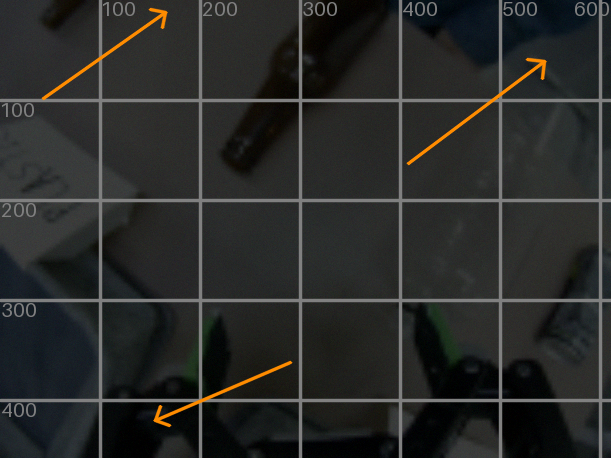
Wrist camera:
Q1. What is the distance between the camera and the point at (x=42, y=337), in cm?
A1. About 18.8 centimeters.

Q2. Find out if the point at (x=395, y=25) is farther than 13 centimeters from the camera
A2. Yes.

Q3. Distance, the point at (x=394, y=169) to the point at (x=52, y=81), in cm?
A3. About 27.2 centimeters.

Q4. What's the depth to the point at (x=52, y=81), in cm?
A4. About 21.0 centimeters.

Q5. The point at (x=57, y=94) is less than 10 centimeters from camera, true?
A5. No.

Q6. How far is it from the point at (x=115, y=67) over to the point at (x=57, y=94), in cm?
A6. About 5.6 centimeters.

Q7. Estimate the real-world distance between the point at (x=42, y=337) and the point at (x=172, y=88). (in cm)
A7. About 19.2 centimeters.

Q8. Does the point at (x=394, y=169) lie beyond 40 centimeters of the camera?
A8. No.

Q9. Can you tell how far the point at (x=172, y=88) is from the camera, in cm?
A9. About 20.5 centimeters.

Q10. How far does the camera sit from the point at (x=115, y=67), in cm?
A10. About 20.6 centimeters.

